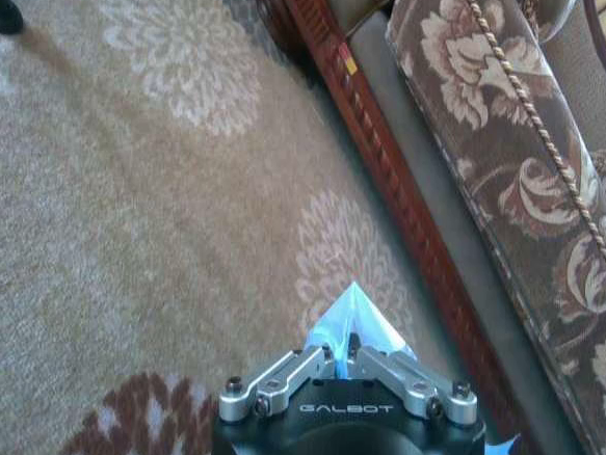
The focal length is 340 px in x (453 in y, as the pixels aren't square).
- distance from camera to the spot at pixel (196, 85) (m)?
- Roughly 0.600 m from the viewpoint.
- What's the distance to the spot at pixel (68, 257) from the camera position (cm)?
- Close to 37.1 cm.
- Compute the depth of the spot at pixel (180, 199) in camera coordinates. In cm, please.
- Somewhere near 49.9 cm.
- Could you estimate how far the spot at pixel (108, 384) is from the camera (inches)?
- Depth: 14.2 in.
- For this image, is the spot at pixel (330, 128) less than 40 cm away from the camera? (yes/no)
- No
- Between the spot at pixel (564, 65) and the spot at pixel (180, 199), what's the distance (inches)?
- My estimate is 56.0 in.
